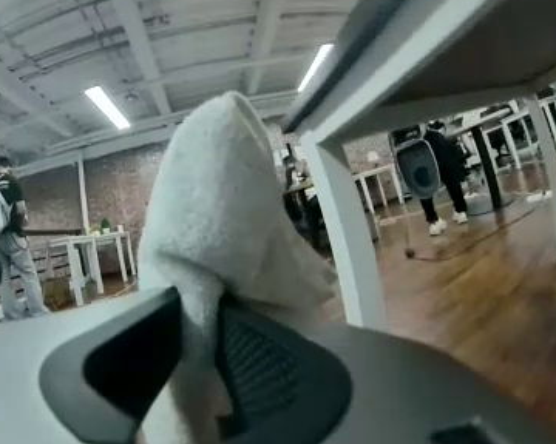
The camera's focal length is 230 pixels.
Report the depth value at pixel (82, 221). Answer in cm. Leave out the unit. 326.1
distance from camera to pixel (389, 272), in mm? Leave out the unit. 1610
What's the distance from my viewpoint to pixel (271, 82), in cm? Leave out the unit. 400.3
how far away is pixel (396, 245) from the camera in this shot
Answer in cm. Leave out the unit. 214.9
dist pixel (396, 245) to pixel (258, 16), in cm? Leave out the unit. 300.9
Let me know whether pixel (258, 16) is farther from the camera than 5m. no
